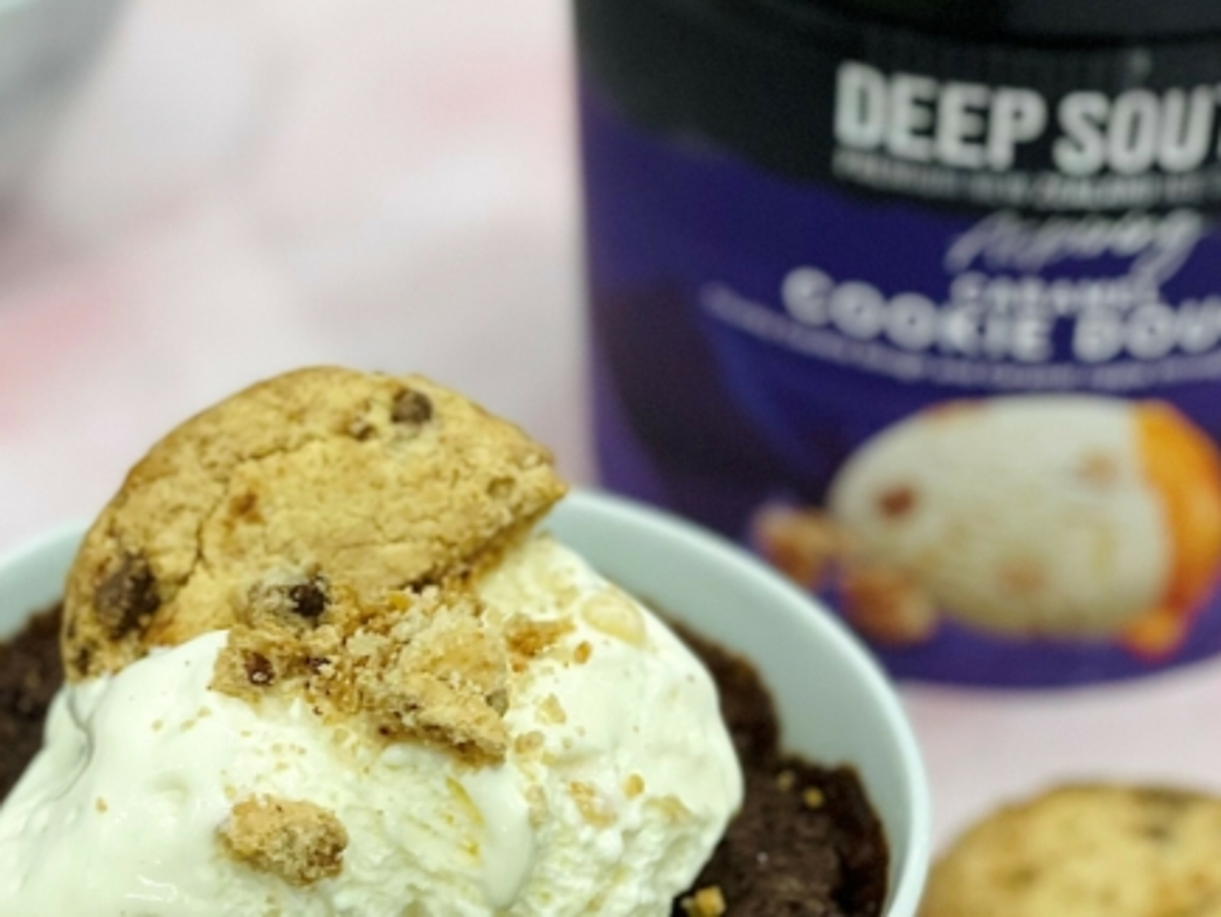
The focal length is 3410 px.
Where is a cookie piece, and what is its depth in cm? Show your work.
Position in the image: (299, 507)
Opposite edges: (68, 580), (530, 440)
Apparent size = sqrt((530 - 68)^2 + (580 - 440)^2) = 483 px
Real size: about 4.9 cm
Distance from the camera = focal length * real size / apparent size = 3410 * 4.9 / 483 = 34.6 cm
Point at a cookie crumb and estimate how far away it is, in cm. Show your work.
Position in the image: (285, 839)
Opposite edges: (226, 822), (344, 853)
Apparent size = sqrt((344 - 226)^2 + (853 - 822)^2) = 122 px
Real size: about 1.1 cm
Distance from the camera = focal length * real size / apparent size = 3410 * 1.1 / 122 = 30.7 cm
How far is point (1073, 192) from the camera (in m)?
0.40
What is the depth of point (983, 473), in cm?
42.8
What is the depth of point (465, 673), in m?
0.33
